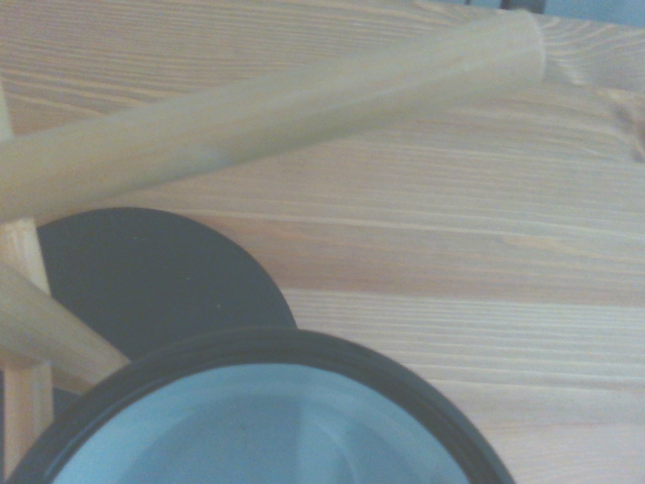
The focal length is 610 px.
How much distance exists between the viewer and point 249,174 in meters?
0.309

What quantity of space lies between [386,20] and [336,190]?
10.5cm

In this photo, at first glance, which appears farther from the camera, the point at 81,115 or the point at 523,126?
the point at 523,126

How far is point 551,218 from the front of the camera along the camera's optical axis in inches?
12.99

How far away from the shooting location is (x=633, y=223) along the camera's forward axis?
0.337m

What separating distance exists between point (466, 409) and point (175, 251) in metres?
0.160

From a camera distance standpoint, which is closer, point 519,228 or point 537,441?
point 537,441

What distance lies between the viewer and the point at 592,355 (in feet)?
1.034

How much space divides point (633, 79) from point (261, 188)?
228 millimetres

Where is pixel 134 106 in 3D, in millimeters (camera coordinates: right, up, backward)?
(-93, 72, -308)

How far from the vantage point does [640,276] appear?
330 millimetres

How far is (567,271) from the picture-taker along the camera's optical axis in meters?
0.324

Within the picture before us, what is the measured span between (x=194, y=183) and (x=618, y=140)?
0.237 m

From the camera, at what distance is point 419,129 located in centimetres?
33.0

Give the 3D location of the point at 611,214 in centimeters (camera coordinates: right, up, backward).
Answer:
(15.9, 1.9, -33.6)

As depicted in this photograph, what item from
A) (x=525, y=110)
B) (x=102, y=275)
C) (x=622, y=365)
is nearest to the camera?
(x=102, y=275)

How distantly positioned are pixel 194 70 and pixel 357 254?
0.128 m

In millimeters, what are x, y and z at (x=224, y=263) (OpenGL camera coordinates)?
(-45, -7, -290)

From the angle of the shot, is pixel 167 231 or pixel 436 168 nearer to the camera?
pixel 167 231

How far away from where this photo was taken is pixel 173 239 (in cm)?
29.0

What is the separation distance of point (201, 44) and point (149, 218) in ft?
0.327

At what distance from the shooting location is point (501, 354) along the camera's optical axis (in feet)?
1.011

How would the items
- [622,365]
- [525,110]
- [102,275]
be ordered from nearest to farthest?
[102,275], [622,365], [525,110]
